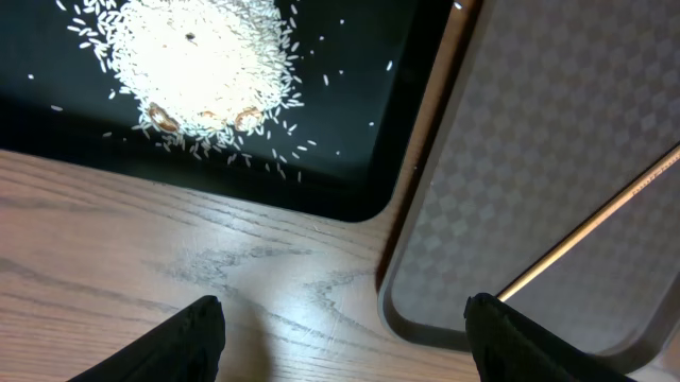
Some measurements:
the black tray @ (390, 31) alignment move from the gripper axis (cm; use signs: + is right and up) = +3, +7
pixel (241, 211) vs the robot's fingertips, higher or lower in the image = higher
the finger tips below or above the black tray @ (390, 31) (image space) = below
